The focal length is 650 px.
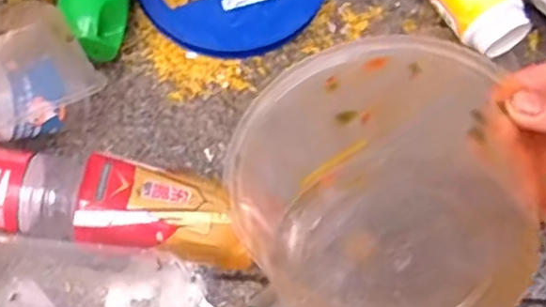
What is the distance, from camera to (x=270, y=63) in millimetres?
584

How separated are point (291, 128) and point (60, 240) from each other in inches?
8.86

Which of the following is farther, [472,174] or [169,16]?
[169,16]

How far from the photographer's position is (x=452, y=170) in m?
0.283

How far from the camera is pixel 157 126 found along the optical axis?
55.7cm

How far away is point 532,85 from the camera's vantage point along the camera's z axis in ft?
1.125

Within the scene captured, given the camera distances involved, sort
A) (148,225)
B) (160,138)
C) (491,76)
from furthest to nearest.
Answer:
(160,138) > (148,225) > (491,76)

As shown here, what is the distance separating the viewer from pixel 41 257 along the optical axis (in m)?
0.471

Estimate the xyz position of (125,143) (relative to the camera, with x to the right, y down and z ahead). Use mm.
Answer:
(-127, -9, 549)

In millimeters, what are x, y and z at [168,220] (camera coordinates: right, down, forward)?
(-77, 49, 468)

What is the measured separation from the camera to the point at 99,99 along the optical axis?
1.819 feet

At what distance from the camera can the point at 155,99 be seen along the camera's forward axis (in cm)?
56.3

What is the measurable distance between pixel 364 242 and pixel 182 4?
14.06 inches

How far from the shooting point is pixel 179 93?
1.860 ft

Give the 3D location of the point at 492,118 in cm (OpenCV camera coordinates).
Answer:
(9.9, -1.5, 31.8)

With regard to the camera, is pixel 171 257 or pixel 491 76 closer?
pixel 491 76

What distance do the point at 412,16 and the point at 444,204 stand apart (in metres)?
0.365

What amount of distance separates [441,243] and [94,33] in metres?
0.338

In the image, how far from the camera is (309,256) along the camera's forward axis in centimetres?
30.6

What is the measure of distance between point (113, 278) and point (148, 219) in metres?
0.080

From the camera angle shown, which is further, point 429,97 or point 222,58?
point 222,58

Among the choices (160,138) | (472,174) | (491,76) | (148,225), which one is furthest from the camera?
(160,138)

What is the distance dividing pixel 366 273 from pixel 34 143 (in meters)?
0.338
